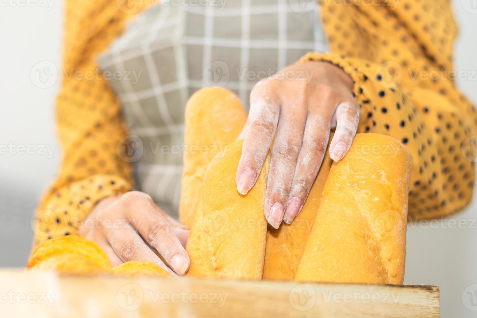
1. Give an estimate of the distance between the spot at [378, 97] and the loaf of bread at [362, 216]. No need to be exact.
Approximately 21 cm.
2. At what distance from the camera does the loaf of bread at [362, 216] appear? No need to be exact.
57 cm from the camera.
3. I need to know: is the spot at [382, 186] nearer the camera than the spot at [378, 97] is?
Yes.
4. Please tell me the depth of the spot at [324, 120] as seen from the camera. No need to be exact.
I'd estimate 65 cm.
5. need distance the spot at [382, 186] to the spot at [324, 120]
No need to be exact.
Somewhere around 11 cm.
